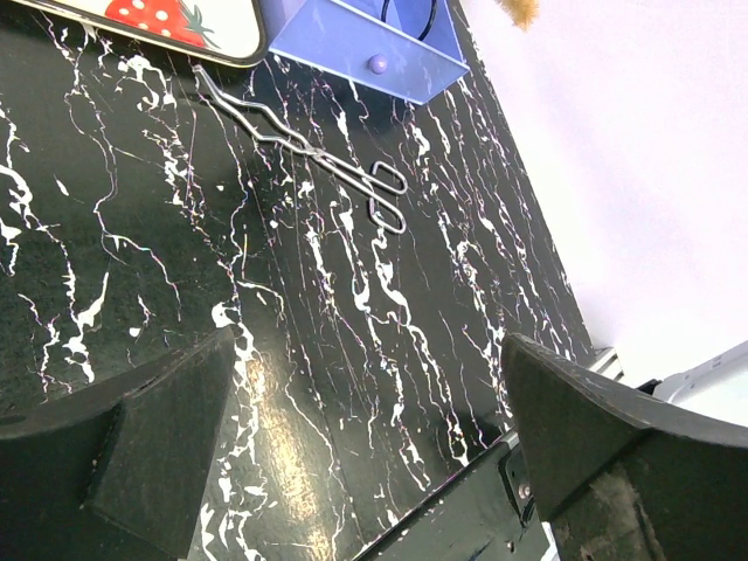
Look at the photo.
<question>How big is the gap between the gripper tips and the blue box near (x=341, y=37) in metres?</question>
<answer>0.374</answer>
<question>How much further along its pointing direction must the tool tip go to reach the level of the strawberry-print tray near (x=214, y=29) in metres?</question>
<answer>0.323</answer>
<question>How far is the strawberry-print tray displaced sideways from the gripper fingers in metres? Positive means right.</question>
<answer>-0.135</answer>
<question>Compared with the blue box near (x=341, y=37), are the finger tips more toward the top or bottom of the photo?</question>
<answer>bottom</answer>
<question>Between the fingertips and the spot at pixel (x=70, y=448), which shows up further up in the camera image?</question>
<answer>the fingertips</answer>
